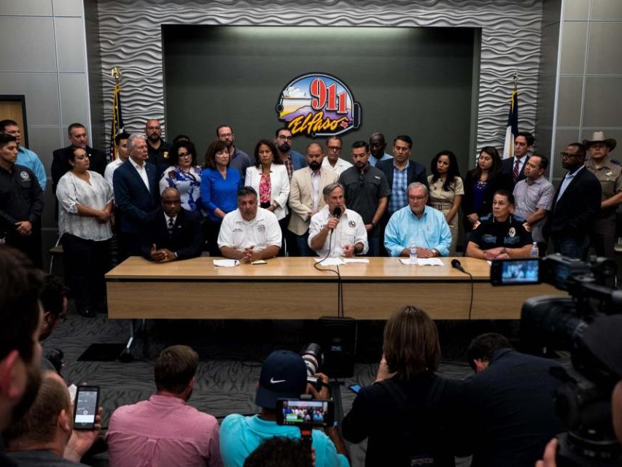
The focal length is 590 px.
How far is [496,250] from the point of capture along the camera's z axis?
4803 millimetres

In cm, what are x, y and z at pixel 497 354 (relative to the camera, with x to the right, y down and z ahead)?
(74, 48, 234)

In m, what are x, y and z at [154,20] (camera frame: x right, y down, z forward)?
(-1.89, -2.58, 7.18)

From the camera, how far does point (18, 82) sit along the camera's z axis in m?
6.76

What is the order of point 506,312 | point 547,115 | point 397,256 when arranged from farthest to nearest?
point 547,115 → point 397,256 → point 506,312

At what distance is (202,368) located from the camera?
449cm

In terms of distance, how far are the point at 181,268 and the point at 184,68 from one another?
4.06 metres

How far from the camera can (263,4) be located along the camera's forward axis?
7.17 meters

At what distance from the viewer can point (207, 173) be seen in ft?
18.9

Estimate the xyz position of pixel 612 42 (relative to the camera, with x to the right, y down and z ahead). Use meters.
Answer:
(3.46, -2.19, 6.72)

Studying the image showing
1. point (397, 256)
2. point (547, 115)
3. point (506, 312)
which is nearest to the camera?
point (506, 312)

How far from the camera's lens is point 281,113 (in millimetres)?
7831

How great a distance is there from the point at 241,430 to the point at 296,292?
236cm

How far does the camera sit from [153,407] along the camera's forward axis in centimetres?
230

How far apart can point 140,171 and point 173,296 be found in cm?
191

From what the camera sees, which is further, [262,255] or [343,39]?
[343,39]

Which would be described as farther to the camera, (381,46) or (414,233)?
(381,46)

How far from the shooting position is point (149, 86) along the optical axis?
731cm

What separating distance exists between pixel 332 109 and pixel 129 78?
8.47 ft

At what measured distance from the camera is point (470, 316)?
4.41m

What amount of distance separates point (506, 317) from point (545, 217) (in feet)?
6.40

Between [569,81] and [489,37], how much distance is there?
3.64 feet

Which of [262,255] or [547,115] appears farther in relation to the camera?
[547,115]
